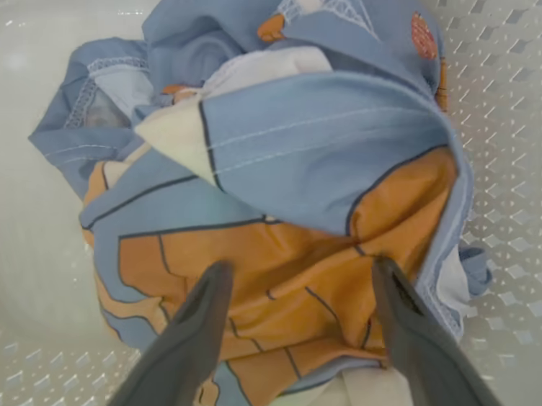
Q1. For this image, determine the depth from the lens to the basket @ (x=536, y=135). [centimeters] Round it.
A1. 13 centimeters

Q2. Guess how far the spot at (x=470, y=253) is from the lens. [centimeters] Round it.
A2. 15 centimeters

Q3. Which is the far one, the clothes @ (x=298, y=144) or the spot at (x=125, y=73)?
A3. the spot at (x=125, y=73)

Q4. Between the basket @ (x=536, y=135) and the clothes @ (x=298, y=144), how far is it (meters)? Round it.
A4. 0.10 meters

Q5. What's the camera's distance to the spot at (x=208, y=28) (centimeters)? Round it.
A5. 13 centimeters

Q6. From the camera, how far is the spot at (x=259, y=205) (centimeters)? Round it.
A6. 9 centimeters

